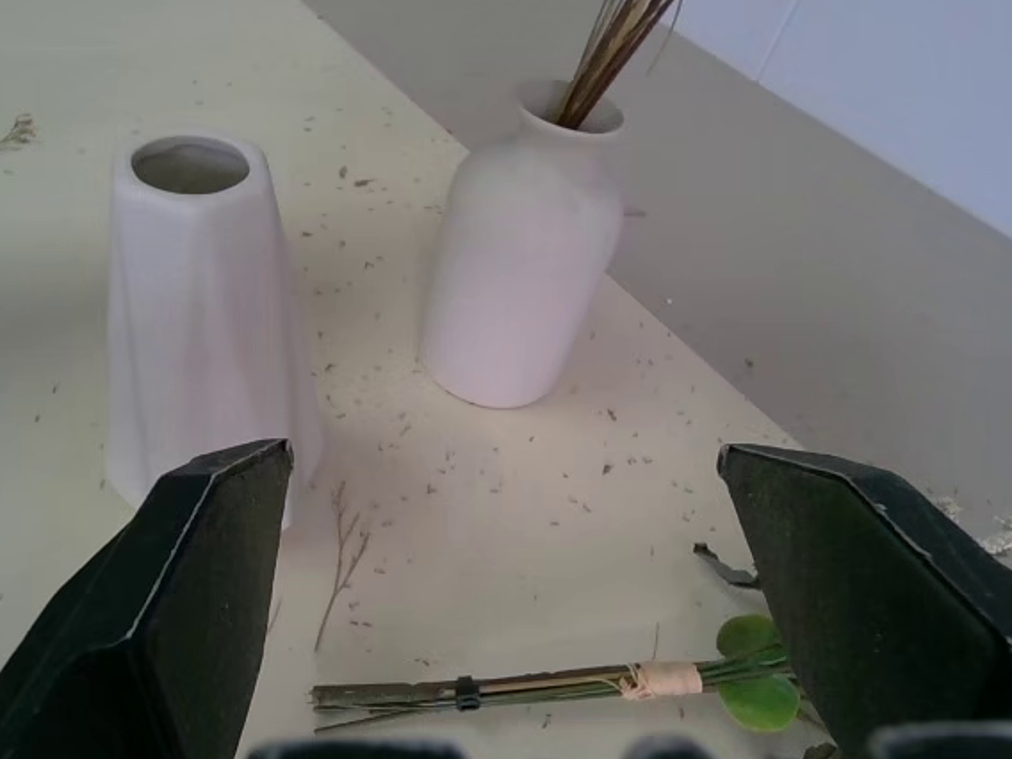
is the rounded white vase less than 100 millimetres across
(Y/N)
Y
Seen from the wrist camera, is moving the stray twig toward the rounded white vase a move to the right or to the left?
right
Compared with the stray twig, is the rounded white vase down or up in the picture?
up
